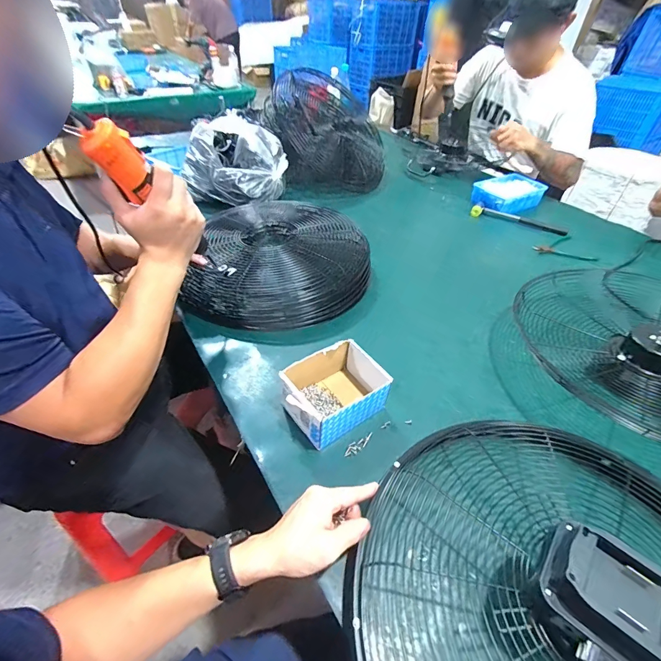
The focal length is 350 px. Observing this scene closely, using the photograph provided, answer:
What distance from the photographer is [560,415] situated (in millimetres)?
550

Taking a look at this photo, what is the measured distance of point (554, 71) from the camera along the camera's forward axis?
110.6cm

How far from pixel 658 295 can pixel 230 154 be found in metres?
1.07

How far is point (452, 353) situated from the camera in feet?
2.14

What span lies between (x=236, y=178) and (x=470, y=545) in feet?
3.12

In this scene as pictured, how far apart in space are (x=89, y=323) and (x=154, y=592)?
1.509 feet

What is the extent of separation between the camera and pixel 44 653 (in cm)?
27.8

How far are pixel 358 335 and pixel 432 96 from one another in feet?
3.42

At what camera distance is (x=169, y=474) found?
0.62 m

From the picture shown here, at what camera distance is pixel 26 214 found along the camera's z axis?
537 millimetres

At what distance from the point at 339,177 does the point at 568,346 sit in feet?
2.73

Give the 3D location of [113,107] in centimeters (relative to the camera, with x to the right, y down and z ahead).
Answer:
(-119.6, -123.4, 193.5)

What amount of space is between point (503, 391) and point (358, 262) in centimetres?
37.4

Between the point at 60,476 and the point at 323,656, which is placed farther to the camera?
the point at 60,476

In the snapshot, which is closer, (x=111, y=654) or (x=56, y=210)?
(x=111, y=654)

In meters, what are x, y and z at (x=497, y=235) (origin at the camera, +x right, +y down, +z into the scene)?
(0.455, -0.260, 0.956)

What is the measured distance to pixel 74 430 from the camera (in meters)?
0.45

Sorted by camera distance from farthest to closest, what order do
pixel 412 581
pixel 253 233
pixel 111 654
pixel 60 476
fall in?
1. pixel 253 233
2. pixel 60 476
3. pixel 412 581
4. pixel 111 654

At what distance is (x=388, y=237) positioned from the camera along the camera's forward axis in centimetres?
89.7

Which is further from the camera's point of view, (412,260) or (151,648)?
(412,260)

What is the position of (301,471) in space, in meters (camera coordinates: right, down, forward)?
(-0.039, 0.190, 0.473)

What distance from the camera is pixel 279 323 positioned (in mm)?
658

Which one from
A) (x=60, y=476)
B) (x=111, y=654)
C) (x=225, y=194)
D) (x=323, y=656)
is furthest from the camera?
(x=225, y=194)
